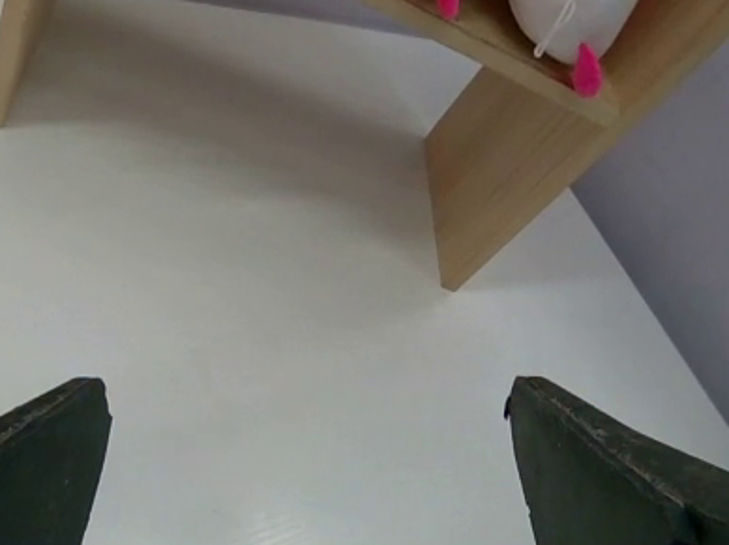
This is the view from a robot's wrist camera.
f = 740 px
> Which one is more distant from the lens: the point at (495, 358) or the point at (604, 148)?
The point at (495, 358) lies farther out.
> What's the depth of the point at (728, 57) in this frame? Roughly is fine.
Roughly 79 cm from the viewpoint.
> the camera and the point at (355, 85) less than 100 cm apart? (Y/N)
Y
